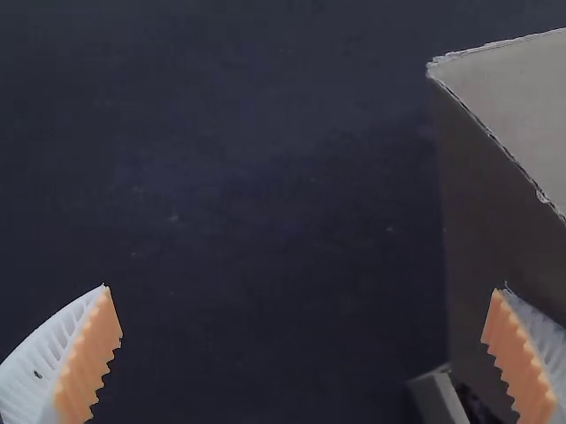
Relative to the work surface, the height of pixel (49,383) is 7.5 in.
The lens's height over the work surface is 11.1 in.
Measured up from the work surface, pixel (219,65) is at 0.0 in.
